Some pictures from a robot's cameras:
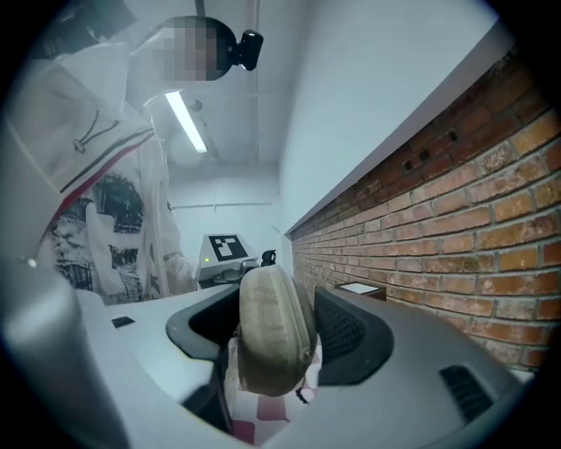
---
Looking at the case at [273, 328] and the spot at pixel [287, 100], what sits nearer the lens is the case at [273, 328].
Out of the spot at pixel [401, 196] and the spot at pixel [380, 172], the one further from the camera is the spot at pixel [380, 172].
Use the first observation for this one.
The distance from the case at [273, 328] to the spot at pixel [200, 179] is 3044 millimetres.
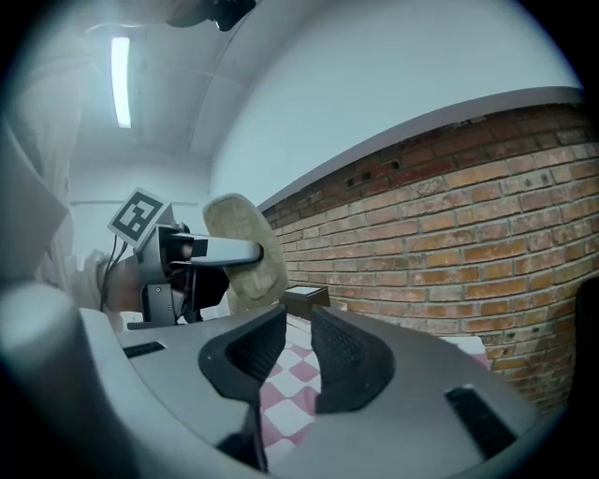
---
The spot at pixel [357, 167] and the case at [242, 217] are 547 millimetres apart.
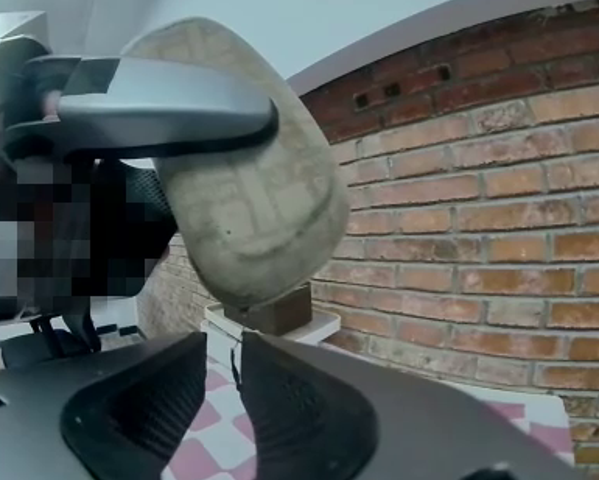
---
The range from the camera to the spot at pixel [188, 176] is 89 millimetres.
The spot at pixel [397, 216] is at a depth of 518 millimetres.
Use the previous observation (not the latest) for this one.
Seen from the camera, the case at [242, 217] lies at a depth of 171 millimetres.
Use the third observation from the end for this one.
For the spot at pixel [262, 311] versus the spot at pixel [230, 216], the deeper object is the spot at pixel [230, 216].
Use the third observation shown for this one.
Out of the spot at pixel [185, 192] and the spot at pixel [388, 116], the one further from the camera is the spot at pixel [388, 116].
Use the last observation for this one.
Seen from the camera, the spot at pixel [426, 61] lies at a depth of 421 millimetres.
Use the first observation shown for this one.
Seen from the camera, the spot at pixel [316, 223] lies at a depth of 1268 millimetres.
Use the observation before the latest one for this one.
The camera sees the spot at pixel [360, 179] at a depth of 529 millimetres.
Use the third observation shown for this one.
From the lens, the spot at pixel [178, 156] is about 88 millimetres away.
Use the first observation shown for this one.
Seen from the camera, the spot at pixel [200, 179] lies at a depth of 2415 millimetres.
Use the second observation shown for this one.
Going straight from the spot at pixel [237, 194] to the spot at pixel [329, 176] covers 563 millimetres.
